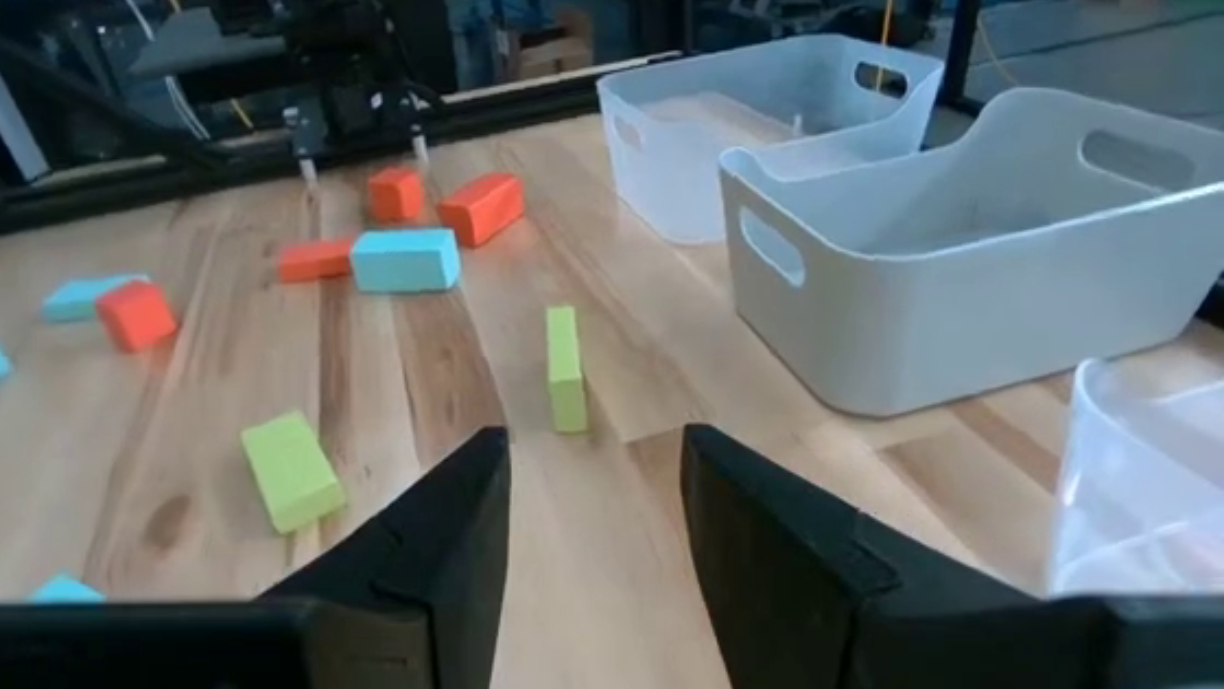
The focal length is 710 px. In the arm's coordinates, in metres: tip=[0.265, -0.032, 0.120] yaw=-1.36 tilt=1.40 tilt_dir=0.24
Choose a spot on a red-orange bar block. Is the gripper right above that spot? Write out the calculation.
Red-orange bar block: at (309, 261)
Spot straight below the gripper: below the picture
Gap right in the picture ≈ -0.183 m
Gap up in the picture ≈ 0.354 m
Picture right, in the arm's axes = (cos(yaw), sin(yaw)) = (cos(-1.36), sin(-1.36)) = (0.209, -0.978)
Picture up, in the arm's axes = (-sin(yaw), cos(yaw)) = (0.978, 0.209)
Move = gap right × picture right + gap up × picture up = -0.183 × (0.209, -0.978) + 0.354 × (0.978, 0.209) = (0.308, 0.253) m
New position = tip + move = (0.265, -0.032) + (0.308, 0.253) = (0.573, 0.221) m
Length of the move = √(0.308² + 0.253²) = 0.399 m
Lined up (within 0.02 m)? 0.399 ≥ 0.02, so no
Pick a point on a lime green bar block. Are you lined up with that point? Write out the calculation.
Lime green bar block: at (298, 484)
Spot straight below the gripper: below the picture
Gap right in the picture ≈ -0.126 m
Gap up in the picture ≈ 0.135 m
Picture right, in the arm's axes = (cos(yaw), sin(yaw)) = (cos(-1.36), sin(-1.36)) = (0.209, -0.978)
Picture up, in the arm's axes = (-sin(yaw), cos(yaw)) = (0.978, 0.209)
Move = gap right × picture right + gap up × picture up = -0.126 × (0.209, -0.978) + 0.135 × (0.978, 0.209) = (0.106, 0.151) m
New position = tip + move = (0.265, -0.032) + (0.106, 0.151) = (0.371, 0.119) m
Length of the move = √(0.106² + 0.151²) = 0.184 m
Lined up (within 0.02 m)? 0.184 ≥ 0.02, so no
